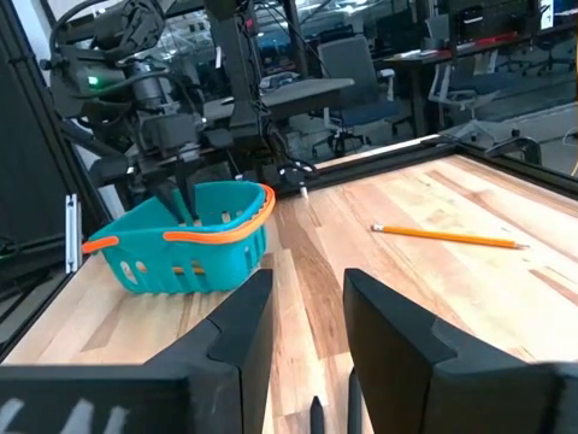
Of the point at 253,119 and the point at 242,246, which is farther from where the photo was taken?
the point at 253,119

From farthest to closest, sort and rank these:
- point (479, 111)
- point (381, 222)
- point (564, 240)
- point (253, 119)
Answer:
point (479, 111) → point (253, 119) → point (381, 222) → point (564, 240)

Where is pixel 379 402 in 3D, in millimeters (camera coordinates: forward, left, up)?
(80, -19, -38)

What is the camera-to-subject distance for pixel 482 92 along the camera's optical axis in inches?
132.09

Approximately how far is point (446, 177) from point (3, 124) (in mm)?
1957

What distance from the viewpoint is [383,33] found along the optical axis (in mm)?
3404

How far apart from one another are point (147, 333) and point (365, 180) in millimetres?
499

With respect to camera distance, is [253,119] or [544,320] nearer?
[544,320]

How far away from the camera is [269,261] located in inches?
21.35

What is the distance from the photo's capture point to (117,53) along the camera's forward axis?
0.429 m

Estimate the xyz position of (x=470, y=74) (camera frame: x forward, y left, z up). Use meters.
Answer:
(3.391, -1.550, 1.224)

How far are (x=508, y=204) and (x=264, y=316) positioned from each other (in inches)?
22.18

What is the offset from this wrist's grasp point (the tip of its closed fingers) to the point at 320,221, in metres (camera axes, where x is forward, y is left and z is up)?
(0.518, -0.044, 0.012)

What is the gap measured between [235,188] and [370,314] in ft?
1.697

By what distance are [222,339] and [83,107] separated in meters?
0.446

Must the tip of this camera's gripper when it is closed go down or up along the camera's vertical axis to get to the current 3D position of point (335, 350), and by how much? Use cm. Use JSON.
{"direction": "down", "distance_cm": 10.1}

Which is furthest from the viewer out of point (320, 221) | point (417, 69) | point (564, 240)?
point (417, 69)

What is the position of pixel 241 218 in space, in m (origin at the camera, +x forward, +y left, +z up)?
(0.457, 0.056, -0.002)

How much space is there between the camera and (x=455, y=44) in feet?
8.507

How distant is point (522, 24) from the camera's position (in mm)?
2496

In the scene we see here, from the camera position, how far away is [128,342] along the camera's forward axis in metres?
0.429

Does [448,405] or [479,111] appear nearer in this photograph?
[448,405]

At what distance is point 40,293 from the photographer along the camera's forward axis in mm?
613

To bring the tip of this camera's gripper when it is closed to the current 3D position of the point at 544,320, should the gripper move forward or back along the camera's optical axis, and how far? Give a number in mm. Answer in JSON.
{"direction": "forward", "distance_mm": 232}

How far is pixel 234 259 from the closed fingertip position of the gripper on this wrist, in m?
0.364

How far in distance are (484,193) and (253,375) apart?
0.609 meters

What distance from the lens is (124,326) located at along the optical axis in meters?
0.466
